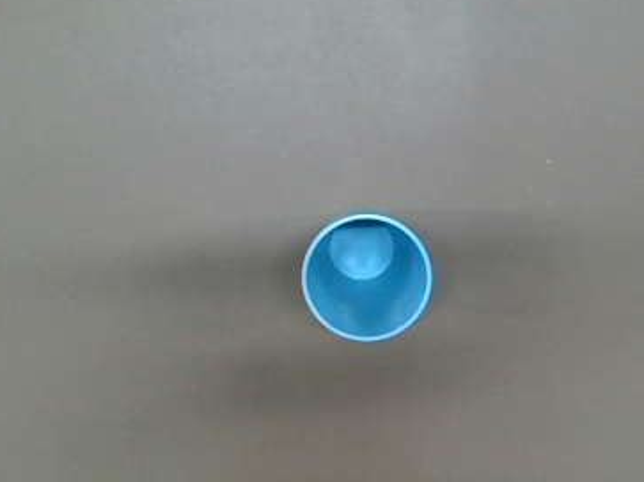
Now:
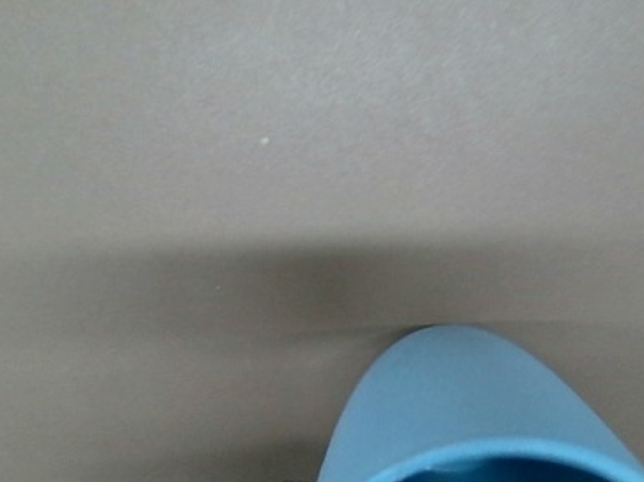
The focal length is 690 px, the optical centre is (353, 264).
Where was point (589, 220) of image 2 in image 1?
[420, 167]
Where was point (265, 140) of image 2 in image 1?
[284, 137]
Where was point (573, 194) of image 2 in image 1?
[412, 156]
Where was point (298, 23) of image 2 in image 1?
[297, 89]
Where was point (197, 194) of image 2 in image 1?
[256, 160]
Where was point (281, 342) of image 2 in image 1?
[292, 222]
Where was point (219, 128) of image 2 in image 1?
[265, 132]
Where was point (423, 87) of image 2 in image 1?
[348, 114]
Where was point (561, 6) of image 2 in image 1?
[403, 80]
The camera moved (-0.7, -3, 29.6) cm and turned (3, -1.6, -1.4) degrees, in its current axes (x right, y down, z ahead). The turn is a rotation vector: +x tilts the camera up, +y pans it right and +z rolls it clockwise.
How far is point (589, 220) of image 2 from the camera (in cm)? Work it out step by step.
Match in image 1: (420, 167)
Lens distortion: small
Without the rotation = (420, 167) rotated by (-3, 1.6, 1.4) degrees = (441, 205)
Parallax in x = 441 - 589 = -148 px
Pixels from centre = 441 - 353 = 88 px
Depth = (focal length · move right - pixels from centre · move ahead) / parallax = (690 · (-0.7) - 88 · 29.6) / (-148) = (-483 - 2604.8) / (-148) = -3087.8 / (-148) = 20.9 cm
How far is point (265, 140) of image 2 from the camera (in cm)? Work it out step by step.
Match in image 1: (284, 137)
Lens distortion: small
Without the rotation = (284, 137) rotated by (-3, 1.6, 1.4) degrees = (307, 173)
Parallax in x = 307 - 265 = 42 px
Pixels from centre = 307 - 353 = -46 px
Depth = (focal length · move right - pixels from centre · move ahead) / parallax = (690 · (-0.7) - (-46) · 29.6) / 42 = (-483 - (-1361.6)) / 42 = 878.6 / 42 = 20.9 cm
